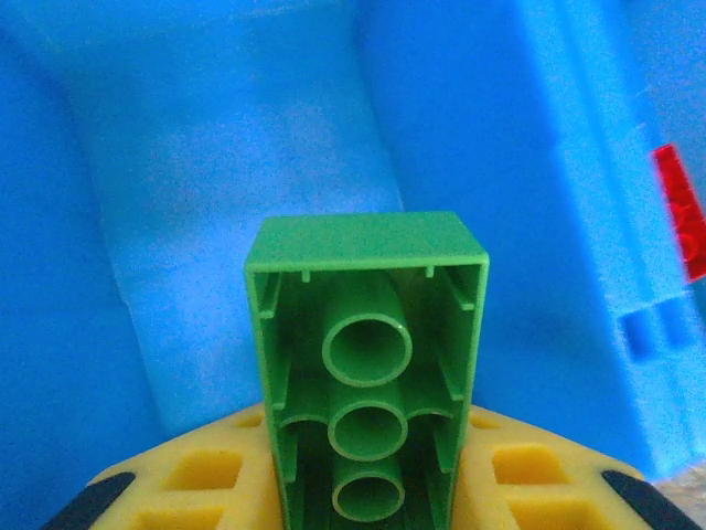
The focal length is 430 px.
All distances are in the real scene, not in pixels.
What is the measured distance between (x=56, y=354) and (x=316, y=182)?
118mm

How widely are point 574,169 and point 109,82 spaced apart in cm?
18.4

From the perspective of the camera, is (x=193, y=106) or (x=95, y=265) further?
(x=193, y=106)

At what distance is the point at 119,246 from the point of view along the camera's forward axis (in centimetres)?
17.8

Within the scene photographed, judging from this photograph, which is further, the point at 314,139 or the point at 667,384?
the point at 314,139

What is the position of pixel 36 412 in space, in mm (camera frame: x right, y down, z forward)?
(-78, 35, 103)

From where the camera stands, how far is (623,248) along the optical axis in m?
0.097

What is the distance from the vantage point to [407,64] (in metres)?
0.156

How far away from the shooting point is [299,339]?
0.079m

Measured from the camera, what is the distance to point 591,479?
2.37 inches

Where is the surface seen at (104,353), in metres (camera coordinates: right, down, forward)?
(-0.086, 0.030, 0.146)

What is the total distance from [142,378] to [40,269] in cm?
6.5

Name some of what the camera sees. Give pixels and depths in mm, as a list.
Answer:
- green lego [365,353]: 72 mm

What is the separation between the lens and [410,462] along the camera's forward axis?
3.48 inches

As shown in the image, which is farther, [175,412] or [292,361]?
[175,412]

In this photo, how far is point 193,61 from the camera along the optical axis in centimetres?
18.8

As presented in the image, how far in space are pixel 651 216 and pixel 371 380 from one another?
0.078m

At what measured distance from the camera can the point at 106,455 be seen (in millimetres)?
129
